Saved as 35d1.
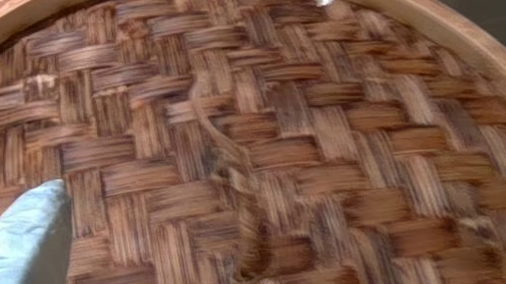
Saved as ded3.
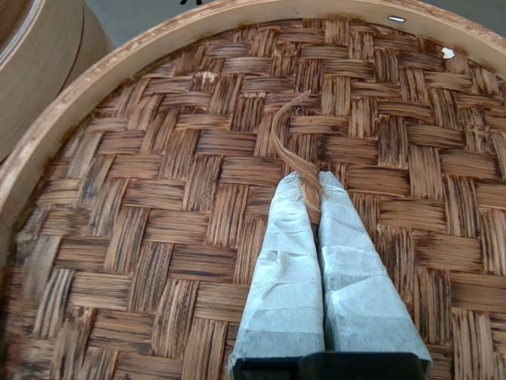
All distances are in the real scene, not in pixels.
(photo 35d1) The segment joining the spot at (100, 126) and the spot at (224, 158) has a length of 4.8 centimetres.
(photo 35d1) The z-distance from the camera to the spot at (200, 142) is 23.1 centimetres.
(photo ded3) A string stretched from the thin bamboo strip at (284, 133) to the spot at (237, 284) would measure 7.2 centimetres.
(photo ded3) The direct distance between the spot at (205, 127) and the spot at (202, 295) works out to 7.9 centimetres.
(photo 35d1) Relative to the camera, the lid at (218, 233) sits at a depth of 21.0 centimetres.
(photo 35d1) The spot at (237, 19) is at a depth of 27.0 centimetres.
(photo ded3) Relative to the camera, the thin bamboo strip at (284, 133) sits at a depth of 16.0 centimetres.
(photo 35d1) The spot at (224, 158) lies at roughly 22.7 centimetres from the camera.
